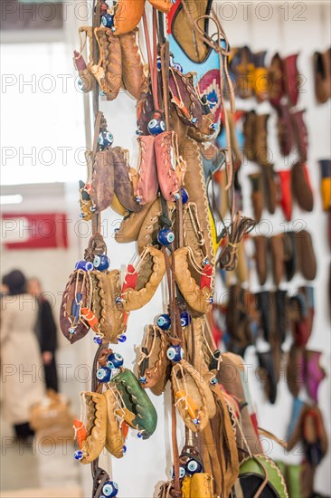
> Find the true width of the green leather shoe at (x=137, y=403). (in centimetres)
2.8
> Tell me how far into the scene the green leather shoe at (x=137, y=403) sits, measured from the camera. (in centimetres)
107.4
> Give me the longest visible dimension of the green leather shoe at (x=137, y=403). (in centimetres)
8.0
